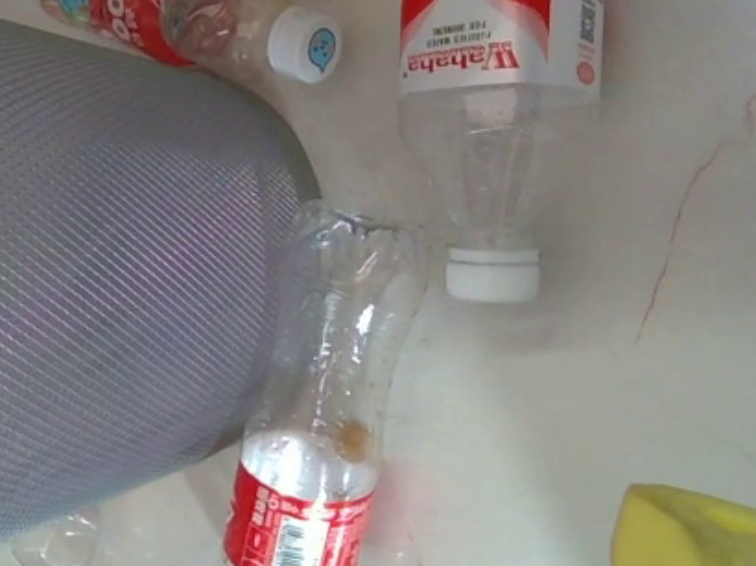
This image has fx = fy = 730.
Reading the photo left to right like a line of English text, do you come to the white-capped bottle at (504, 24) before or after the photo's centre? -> after
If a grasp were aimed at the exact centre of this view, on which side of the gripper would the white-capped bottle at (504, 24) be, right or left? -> right
